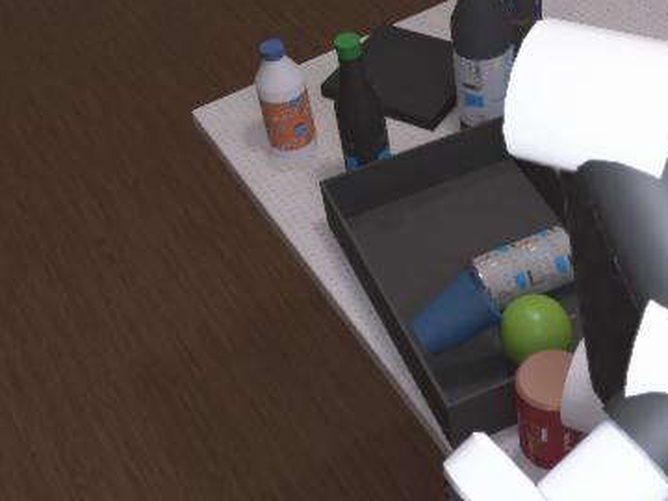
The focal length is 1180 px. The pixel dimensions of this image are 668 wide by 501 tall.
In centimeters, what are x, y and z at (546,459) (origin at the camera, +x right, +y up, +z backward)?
(21.3, -20.9, -117.6)

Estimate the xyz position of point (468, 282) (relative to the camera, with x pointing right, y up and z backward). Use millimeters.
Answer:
(141, -34, -1223)

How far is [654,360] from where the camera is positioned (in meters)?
0.657

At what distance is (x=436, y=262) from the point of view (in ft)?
4.637

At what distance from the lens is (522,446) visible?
119.9cm

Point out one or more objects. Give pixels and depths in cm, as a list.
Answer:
- can (526, 266): 130.5 cm

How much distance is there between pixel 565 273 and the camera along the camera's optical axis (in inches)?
51.84

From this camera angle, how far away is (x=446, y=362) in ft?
4.284

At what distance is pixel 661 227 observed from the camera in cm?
65.8

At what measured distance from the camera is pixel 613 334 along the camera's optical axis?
33.78 inches

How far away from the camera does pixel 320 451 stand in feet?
7.701
